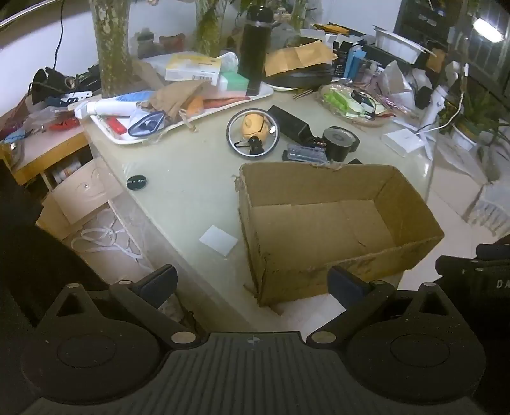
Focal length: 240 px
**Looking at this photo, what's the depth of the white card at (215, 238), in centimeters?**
Around 28 cm

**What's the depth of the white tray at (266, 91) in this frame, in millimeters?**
Around 567 mm

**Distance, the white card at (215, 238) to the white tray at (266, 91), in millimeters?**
Around 461 mm

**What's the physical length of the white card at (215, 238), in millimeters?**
Around 39 mm

